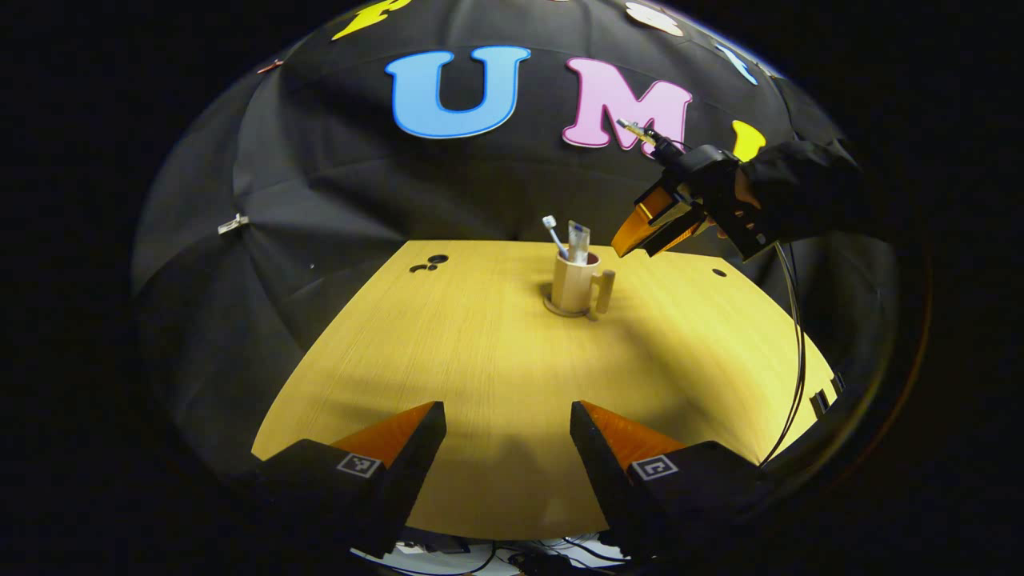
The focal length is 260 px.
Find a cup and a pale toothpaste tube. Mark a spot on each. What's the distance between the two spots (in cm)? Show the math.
Cup: at (578, 277), depth ≈ 39.4 cm
Pale toothpaste tube: at (578, 230), depth ≈ 36.1 cm
Gap in the image plane ≈ 7.7 cm
Depth gap = 39.4 - 36.1 = 3.3 cm
Distance = √(gap in the image plane² + depth gap²) = √(7.7² + 3.3²) = 8.4 cm
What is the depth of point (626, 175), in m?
0.557
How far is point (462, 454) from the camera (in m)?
0.215
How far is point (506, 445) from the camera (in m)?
0.228
